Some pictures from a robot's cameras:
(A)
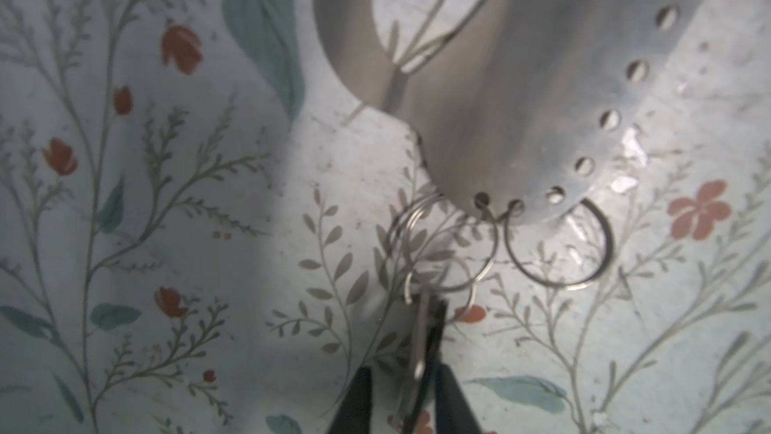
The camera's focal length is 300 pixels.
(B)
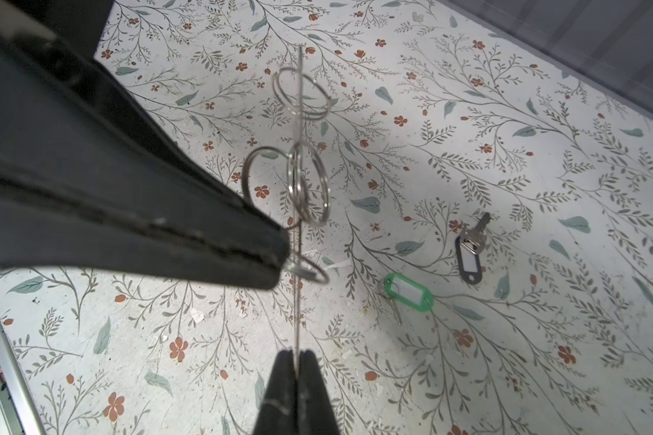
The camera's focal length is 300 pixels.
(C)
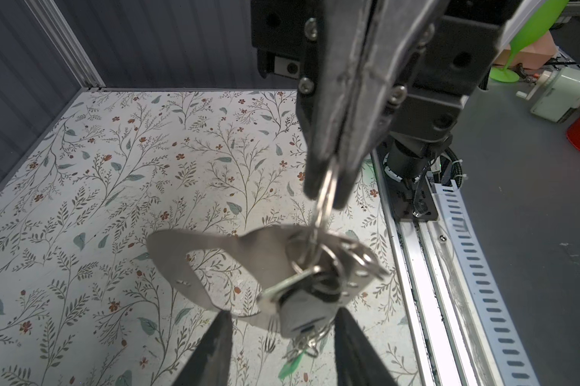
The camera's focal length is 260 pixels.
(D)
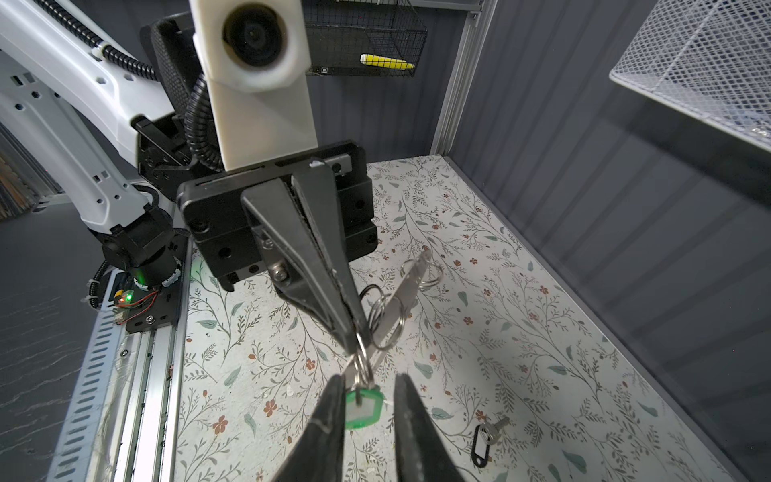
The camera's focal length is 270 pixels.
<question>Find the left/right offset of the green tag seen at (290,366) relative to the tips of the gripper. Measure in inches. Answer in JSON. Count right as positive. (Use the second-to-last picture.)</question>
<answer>{"right_in": 0.5}</answer>
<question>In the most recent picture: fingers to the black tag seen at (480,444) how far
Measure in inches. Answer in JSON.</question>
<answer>{"result_in": 15.3}</answer>
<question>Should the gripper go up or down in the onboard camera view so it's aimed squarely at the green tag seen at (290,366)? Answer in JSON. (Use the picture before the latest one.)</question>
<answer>{"result": "down"}</answer>
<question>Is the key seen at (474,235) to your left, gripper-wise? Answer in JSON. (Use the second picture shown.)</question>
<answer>{"result": false}</answer>
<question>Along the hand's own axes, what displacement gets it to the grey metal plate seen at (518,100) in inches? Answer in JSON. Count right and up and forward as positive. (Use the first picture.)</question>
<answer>{"right_in": 1.1, "up_in": 3.1, "forward_in": 0.5}</answer>
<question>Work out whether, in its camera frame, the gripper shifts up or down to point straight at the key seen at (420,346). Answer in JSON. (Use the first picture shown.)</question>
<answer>{"result": "up"}</answer>
